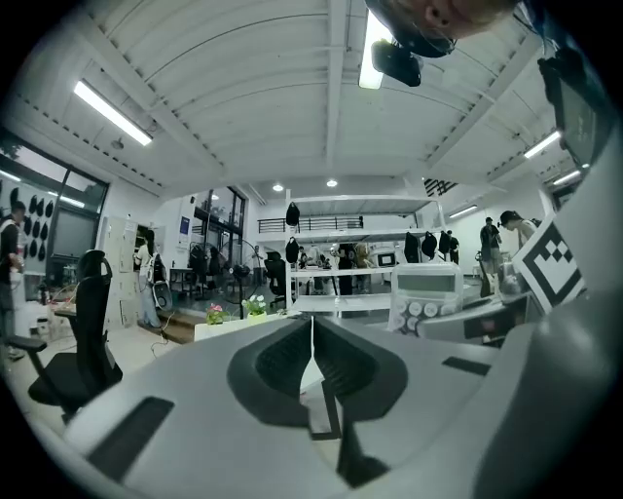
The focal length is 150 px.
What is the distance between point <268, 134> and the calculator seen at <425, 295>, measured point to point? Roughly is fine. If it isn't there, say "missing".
2.4 metres
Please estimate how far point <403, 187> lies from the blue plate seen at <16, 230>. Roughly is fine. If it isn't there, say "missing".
missing
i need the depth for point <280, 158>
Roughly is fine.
2.3 metres
